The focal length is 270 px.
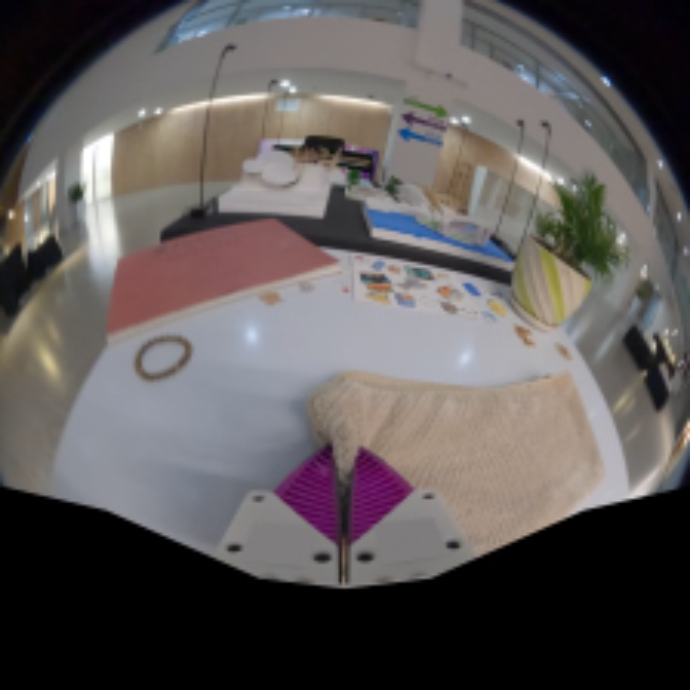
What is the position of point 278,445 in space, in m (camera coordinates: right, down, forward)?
(-0.055, 0.084, 0.209)

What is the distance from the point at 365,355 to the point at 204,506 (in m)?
0.226

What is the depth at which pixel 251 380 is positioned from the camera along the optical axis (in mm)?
251

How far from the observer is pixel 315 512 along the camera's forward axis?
92 mm

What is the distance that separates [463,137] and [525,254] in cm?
565.4

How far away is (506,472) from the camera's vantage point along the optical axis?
0.195 meters

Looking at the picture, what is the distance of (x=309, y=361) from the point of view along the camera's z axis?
28.4 centimetres

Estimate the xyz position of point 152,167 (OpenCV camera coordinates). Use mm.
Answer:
(-4129, -3766, 3557)

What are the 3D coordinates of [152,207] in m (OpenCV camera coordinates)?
(-3.141, -2.214, 3.071)

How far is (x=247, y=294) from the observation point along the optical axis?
0.348 meters

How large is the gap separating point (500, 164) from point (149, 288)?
645.0cm

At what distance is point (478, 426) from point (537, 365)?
8.78 inches

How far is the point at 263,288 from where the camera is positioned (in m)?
0.360

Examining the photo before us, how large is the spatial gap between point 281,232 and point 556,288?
1.758 feet

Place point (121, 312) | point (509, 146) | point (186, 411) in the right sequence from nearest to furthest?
1. point (186, 411)
2. point (121, 312)
3. point (509, 146)

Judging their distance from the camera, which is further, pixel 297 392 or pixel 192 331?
pixel 192 331

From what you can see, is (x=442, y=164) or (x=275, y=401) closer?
(x=275, y=401)

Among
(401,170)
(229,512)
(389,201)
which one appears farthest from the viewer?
(401,170)

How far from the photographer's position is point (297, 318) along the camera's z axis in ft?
1.091

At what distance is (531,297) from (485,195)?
5.798 metres

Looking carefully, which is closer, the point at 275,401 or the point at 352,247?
the point at 275,401

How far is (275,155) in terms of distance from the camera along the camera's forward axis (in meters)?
0.713

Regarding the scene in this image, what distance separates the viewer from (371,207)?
0.784m
